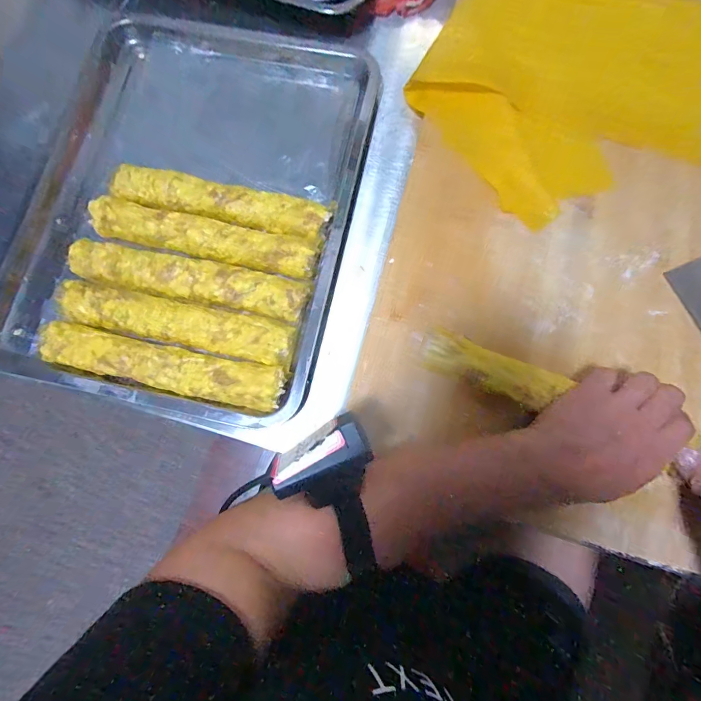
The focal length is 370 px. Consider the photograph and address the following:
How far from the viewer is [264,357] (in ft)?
1.135

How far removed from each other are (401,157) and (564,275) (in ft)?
0.688

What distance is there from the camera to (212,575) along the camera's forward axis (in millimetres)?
226

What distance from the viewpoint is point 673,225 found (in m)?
0.373

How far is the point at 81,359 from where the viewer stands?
0.344 metres

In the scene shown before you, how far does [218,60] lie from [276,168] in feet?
0.543

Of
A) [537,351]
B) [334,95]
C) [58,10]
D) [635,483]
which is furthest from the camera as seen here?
[58,10]

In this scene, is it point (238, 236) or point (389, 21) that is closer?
point (238, 236)

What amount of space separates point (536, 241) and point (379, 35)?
0.308 metres

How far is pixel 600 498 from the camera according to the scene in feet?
0.918

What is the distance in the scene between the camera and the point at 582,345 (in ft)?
1.144

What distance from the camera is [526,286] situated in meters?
0.357

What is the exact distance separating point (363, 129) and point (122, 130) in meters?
0.273

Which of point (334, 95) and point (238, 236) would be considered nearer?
point (238, 236)

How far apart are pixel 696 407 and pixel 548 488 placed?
0.568ft

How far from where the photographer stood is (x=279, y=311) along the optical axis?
13.92 inches

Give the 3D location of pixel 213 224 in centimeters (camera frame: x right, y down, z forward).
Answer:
(-13.4, -12.3, 36.7)

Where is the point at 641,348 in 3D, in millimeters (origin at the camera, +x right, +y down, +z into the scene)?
(269, -2, 347)

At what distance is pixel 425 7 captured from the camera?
452mm

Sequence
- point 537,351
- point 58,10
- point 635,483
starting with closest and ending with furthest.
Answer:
point 635,483, point 537,351, point 58,10

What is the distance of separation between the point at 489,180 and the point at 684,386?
0.263 m

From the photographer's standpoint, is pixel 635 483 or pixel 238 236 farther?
pixel 238 236

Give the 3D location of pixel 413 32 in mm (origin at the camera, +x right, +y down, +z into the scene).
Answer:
(73, -370, 437)
